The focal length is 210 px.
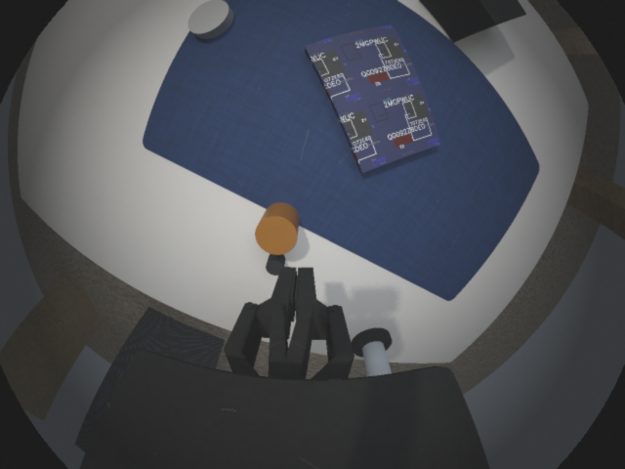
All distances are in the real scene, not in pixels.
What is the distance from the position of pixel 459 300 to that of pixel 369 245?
0.29m

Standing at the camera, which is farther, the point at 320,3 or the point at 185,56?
the point at 185,56

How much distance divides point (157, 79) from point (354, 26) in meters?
0.28

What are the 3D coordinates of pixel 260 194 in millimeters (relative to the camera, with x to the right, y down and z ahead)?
(-70, -53, 272)

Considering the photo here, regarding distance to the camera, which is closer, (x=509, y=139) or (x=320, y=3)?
(x=320, y=3)

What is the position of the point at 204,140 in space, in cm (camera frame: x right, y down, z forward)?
(-14.4, -12.5, 23.5)

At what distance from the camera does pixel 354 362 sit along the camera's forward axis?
1.52 meters

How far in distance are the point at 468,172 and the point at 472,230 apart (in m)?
0.11

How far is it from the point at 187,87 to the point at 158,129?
0.07 meters

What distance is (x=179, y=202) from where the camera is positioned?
0.27 m

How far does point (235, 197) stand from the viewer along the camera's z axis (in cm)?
27.5

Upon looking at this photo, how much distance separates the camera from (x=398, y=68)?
18.3 centimetres

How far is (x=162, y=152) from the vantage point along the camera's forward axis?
0.778 feet

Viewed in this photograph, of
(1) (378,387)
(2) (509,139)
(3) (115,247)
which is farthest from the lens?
(3) (115,247)

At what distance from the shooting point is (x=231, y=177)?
260mm

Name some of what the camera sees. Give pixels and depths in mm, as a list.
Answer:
- cylinder [277,229]: 237 mm
- cap [274,264]: 293 mm
- book [374,95]: 201 mm

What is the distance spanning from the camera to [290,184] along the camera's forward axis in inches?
10.51

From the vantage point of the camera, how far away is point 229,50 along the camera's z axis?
0.18 m
